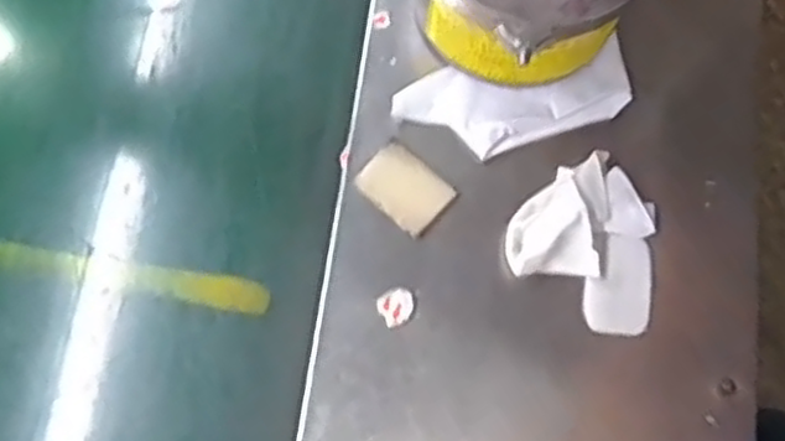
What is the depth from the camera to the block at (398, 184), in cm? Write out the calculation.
Edge pixels: (370, 158), (438, 218)
Actual span parallel to the image plane ≈ 5.8 cm
Span in the image = √((438 − 370)² + (218 − 158)²) = 91 px
Focal length ≈ 860 px
Depth = focal length × actual span ÷ span in the image = 860 × 5.8 ÷ 91 = 54.8 cm
